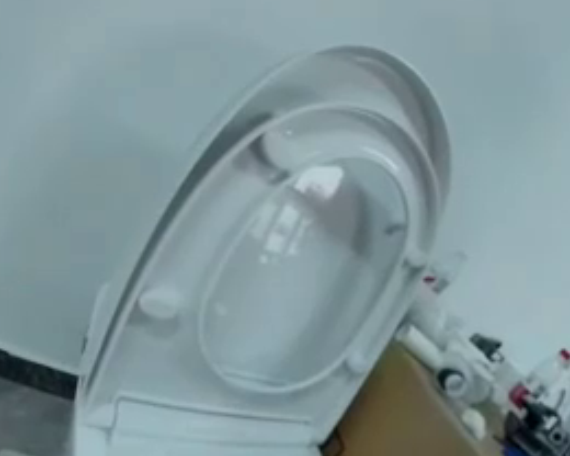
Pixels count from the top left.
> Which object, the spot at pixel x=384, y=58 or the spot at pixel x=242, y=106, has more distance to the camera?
The spot at pixel x=384, y=58
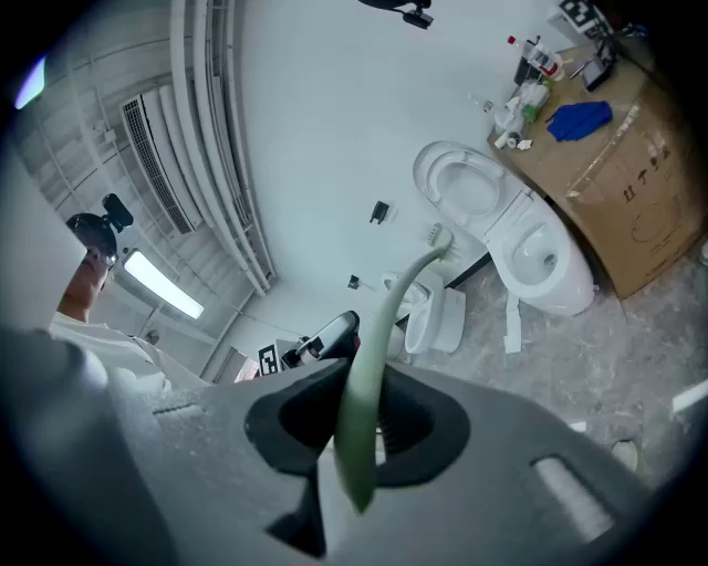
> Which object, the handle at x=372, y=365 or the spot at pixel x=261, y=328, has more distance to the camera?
The spot at pixel x=261, y=328
